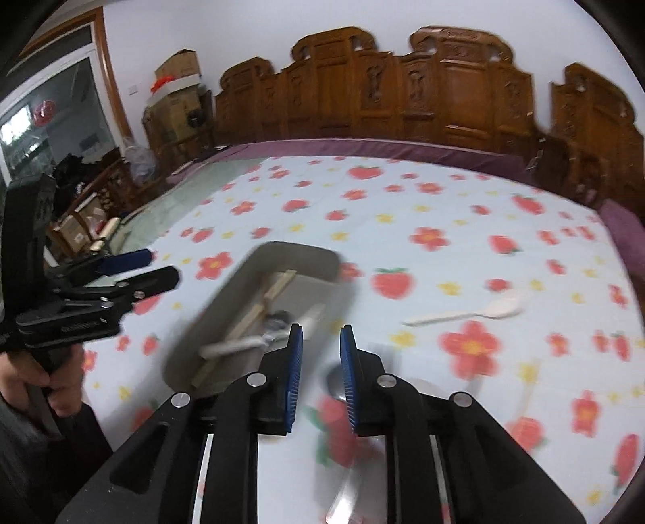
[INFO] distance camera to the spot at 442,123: 92cm
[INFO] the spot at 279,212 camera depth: 47cm
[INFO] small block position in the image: can't see any small block
